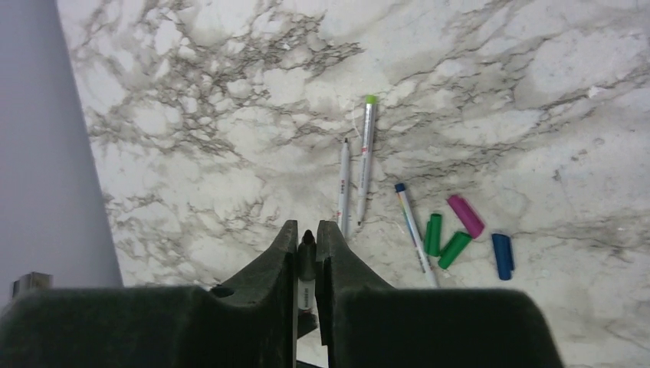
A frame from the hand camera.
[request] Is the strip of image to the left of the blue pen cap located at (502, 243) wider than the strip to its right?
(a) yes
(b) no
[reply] a
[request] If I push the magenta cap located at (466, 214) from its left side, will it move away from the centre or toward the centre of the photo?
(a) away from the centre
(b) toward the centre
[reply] a
